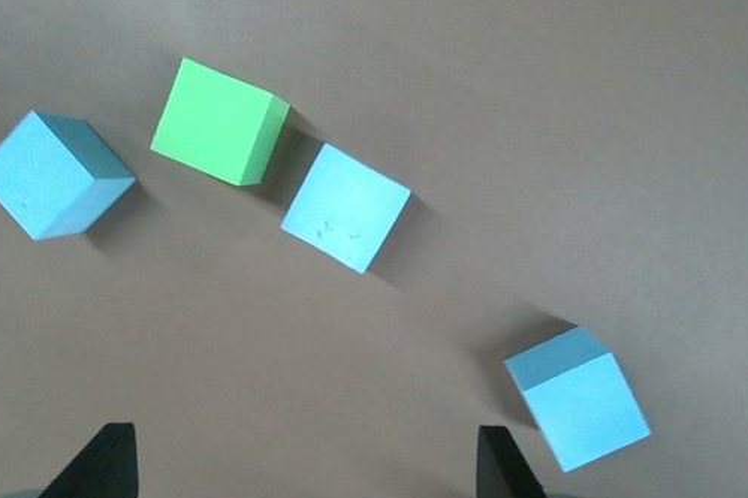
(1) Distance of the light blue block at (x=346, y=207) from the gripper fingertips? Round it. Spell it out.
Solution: twenty-one centimetres
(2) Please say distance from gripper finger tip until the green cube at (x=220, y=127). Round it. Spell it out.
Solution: twenty-four centimetres
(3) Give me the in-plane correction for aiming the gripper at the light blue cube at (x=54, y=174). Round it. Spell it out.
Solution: seventeen centimetres left, nine centimetres up
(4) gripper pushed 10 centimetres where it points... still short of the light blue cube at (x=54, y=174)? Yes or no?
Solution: yes
